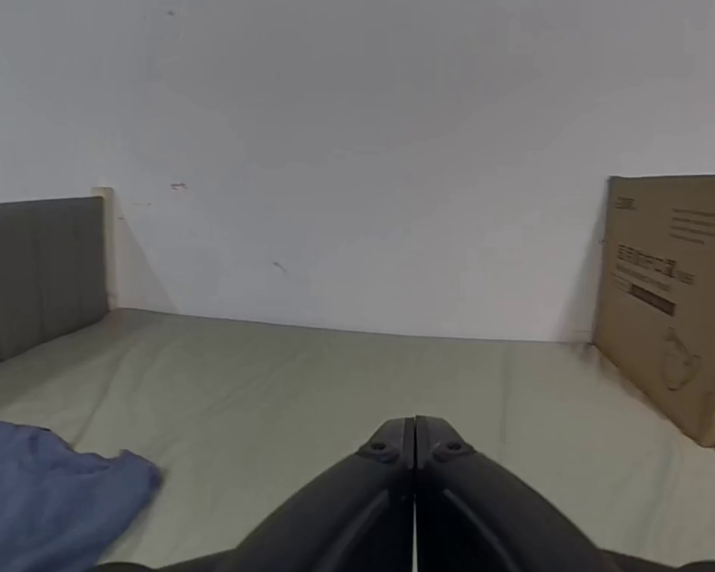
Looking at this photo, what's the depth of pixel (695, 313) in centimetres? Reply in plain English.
Relative to the camera, pixel (695, 313) sits at a depth of 64.9 cm.
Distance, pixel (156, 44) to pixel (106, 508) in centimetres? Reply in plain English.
The distance of pixel (156, 44) from pixel (106, 508) is about 125.7 cm.
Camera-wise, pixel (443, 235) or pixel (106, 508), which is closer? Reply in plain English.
Out of pixel (443, 235) and pixel (106, 508), closest to the camera is pixel (106, 508).
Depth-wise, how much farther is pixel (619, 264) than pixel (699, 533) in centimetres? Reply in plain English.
The depth offset of pixel (619, 264) relative to pixel (699, 533) is 61.0 cm.
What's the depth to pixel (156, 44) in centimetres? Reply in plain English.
Along the camera's viewing axis, pixel (156, 44) is 111.2 cm out.
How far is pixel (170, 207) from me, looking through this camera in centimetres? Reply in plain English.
Judging by eye, pixel (170, 207) is 122.3 cm from the camera.
